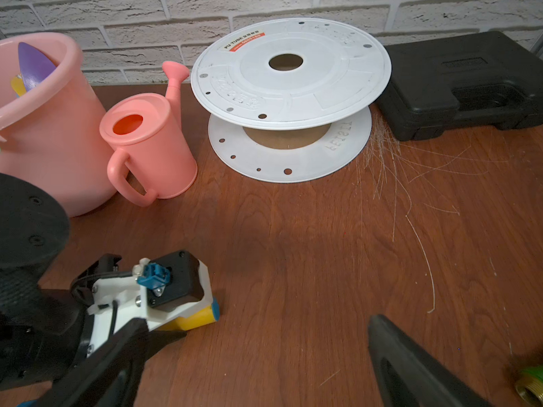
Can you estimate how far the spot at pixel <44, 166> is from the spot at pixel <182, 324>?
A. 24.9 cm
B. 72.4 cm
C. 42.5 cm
A

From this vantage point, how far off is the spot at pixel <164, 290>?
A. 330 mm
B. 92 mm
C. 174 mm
C

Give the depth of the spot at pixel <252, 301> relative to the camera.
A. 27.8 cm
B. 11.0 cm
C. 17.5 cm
A

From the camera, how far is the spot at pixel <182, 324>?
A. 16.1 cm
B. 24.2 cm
B

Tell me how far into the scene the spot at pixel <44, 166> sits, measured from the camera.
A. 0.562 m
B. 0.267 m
B

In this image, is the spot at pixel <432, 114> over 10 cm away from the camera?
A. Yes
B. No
A

